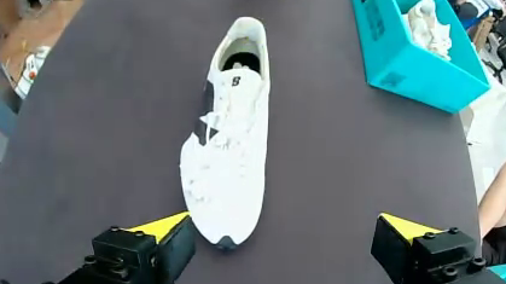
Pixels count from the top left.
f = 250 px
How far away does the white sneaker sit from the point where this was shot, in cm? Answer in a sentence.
Judging by eye, the white sneaker is 27.8 centimeters from the camera.
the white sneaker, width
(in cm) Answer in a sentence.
The real-world width of the white sneaker is close to 8.7 centimeters.
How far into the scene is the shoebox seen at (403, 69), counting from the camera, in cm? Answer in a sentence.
The estimated depth of the shoebox seen at (403, 69) from the camera is 45.0 centimeters.
